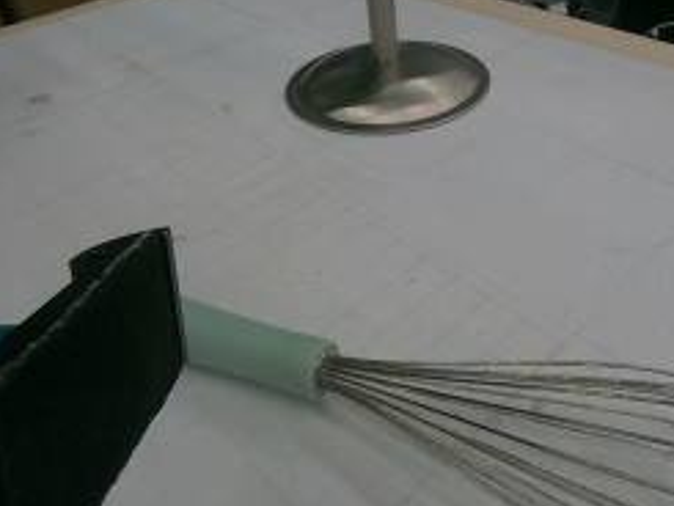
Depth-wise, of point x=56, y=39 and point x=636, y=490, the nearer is point x=636, y=490.
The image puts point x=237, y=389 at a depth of twenty-four centimetres.
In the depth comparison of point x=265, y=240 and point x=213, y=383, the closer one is point x=213, y=383.
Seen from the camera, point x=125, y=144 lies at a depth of forty-one centimetres.
